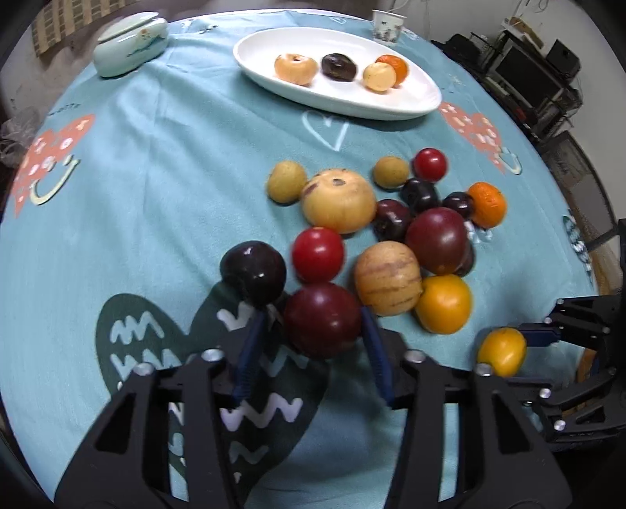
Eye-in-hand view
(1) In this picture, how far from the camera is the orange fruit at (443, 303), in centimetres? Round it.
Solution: 12 centimetres
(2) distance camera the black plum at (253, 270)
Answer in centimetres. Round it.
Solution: 11 centimetres
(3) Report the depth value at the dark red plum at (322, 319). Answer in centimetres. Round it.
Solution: 10 centimetres
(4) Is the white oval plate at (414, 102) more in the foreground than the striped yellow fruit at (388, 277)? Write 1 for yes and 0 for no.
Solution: 0
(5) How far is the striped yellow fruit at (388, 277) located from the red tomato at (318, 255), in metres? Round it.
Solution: 0.04 metres
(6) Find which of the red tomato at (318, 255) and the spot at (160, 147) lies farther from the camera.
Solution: the spot at (160, 147)
